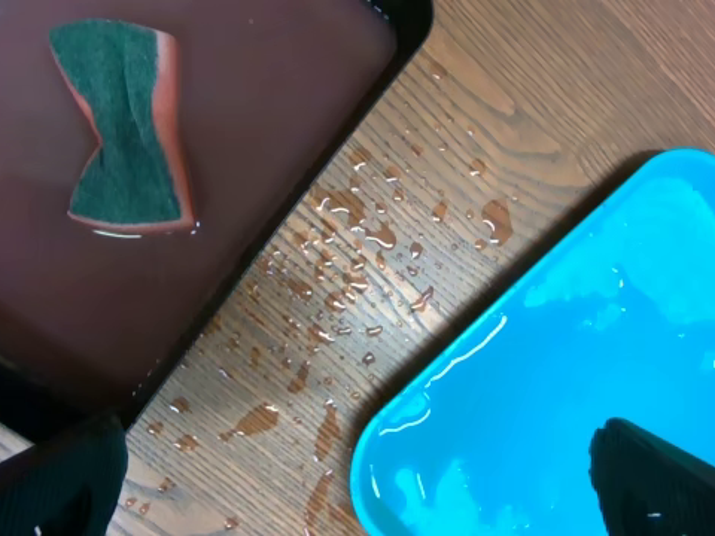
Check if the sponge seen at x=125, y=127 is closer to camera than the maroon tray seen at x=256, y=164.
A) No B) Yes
B
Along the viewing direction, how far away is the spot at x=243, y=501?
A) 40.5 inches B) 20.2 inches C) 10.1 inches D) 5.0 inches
C
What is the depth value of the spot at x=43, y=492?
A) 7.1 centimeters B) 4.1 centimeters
A
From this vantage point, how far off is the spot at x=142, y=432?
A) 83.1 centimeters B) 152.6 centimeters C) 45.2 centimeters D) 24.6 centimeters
D
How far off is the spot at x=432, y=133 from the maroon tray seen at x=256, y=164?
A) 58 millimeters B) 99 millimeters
B
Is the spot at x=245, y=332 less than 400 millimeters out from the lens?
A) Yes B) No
A
